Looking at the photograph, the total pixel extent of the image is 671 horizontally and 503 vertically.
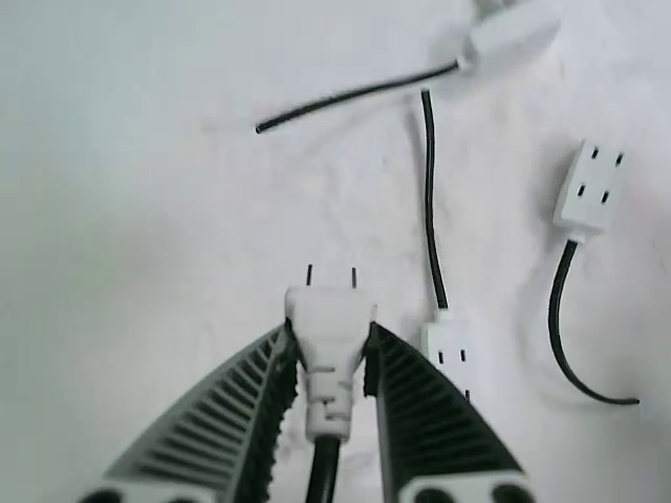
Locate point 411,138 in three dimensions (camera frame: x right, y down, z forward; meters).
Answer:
(0.045, -0.068, 0.280)

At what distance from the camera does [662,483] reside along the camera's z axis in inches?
10.19

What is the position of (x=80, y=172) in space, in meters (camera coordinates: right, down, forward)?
(-0.169, -0.054, 0.314)

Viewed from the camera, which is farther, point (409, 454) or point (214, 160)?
point (214, 160)

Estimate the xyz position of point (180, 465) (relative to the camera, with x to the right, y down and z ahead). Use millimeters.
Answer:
(-26, 36, 81)

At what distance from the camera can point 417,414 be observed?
0.095 m

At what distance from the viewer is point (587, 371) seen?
0.868 feet

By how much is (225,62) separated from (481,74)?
0.157 metres

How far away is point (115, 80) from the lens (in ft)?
1.029

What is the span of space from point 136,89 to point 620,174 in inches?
11.66

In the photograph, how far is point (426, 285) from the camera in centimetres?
27.7

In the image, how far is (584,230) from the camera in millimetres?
264

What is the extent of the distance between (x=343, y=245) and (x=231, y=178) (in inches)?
3.24

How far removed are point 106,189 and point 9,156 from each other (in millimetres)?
78

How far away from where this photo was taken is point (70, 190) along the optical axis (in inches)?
12.38

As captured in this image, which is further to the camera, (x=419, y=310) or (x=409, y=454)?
(x=419, y=310)

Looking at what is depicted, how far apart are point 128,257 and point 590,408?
0.951ft

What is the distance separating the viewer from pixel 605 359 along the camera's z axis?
26.3 cm

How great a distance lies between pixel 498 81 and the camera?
0.275m

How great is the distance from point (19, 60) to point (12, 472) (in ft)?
0.920
